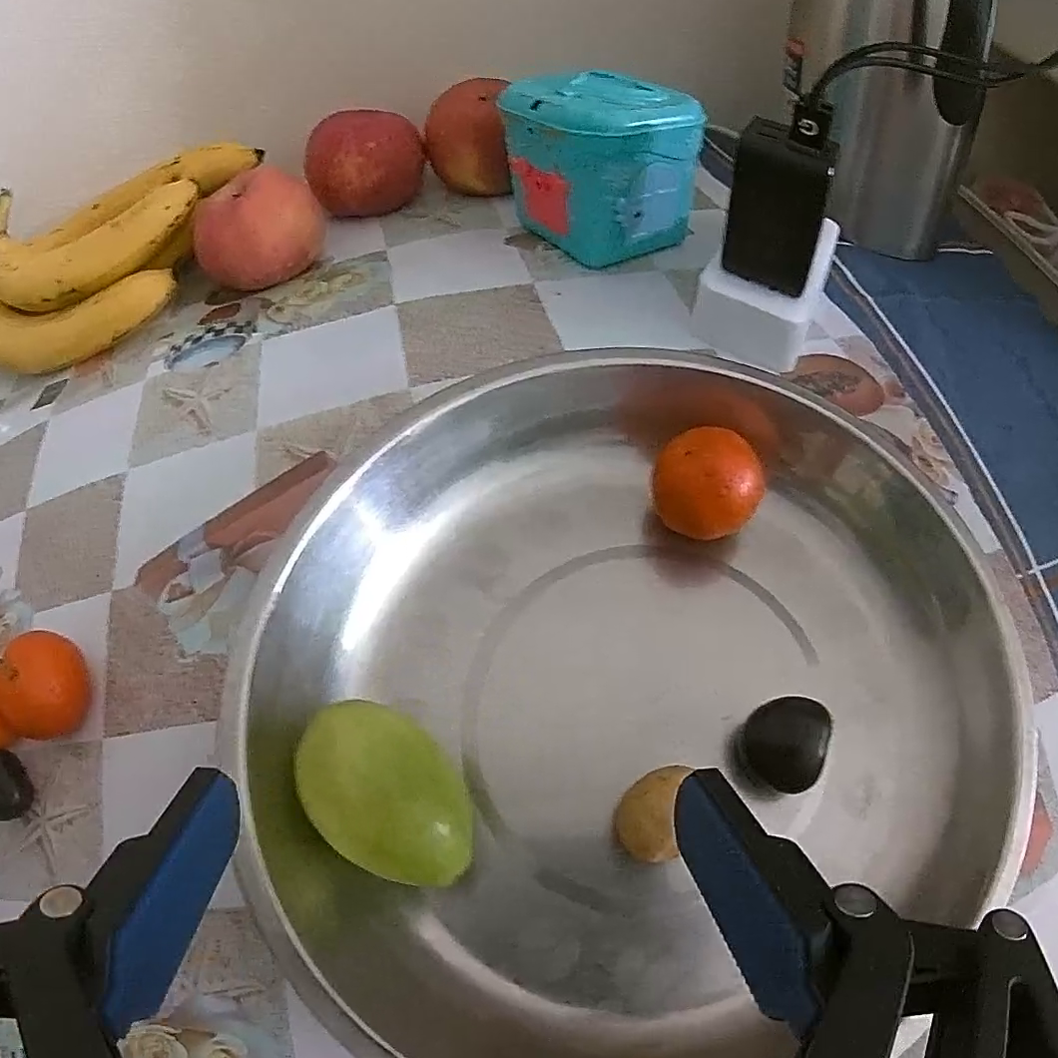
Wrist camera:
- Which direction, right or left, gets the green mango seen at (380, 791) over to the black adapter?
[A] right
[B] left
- A
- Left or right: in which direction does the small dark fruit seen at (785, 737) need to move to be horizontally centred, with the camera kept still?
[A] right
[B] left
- B
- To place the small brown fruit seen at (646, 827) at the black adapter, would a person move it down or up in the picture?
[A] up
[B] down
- A
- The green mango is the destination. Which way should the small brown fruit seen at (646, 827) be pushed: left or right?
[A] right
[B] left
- B
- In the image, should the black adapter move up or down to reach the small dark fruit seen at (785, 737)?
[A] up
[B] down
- B
